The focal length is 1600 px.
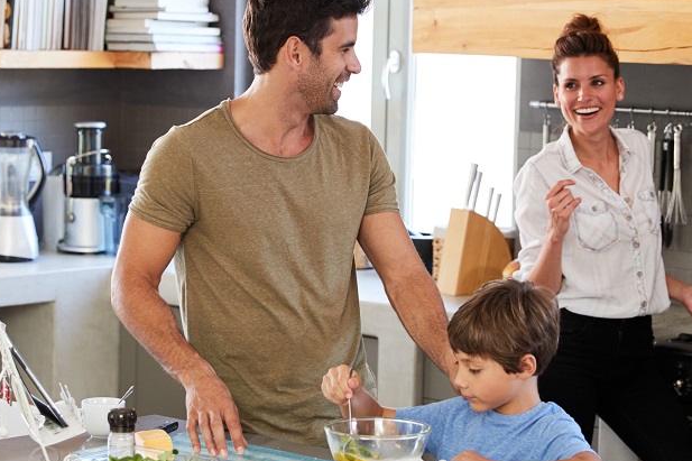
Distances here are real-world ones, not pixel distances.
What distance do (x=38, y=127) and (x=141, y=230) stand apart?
2.67 meters

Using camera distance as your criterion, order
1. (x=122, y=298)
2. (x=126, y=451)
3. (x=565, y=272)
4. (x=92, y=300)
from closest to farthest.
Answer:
1. (x=126, y=451)
2. (x=122, y=298)
3. (x=565, y=272)
4. (x=92, y=300)

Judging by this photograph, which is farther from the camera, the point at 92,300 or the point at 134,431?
the point at 92,300

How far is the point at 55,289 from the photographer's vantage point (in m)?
4.90

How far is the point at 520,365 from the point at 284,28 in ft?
2.88

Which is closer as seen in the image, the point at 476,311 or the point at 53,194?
the point at 476,311

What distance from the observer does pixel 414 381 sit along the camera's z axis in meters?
4.45

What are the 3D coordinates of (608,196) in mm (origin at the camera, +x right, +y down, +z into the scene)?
(634, -81, 3865)

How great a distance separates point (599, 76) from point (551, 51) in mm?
512

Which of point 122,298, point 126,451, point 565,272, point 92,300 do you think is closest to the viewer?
point 126,451

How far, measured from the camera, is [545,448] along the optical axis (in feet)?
8.42

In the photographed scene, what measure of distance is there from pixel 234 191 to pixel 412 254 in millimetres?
375

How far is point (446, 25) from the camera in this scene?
14.7ft

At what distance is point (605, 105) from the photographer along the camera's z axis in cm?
383

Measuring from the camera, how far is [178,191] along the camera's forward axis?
3014mm

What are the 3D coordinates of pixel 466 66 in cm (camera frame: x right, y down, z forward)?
(39, -53, 514)

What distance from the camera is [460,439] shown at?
105 inches

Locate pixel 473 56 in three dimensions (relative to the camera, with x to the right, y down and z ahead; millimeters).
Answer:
(410, -558, 5122)

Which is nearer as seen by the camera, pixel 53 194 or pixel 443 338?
pixel 443 338

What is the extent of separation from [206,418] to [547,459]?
0.56 m

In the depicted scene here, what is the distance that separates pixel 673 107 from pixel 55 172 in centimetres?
208

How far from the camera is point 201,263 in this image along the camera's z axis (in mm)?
3079

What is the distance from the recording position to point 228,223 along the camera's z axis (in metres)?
3.04
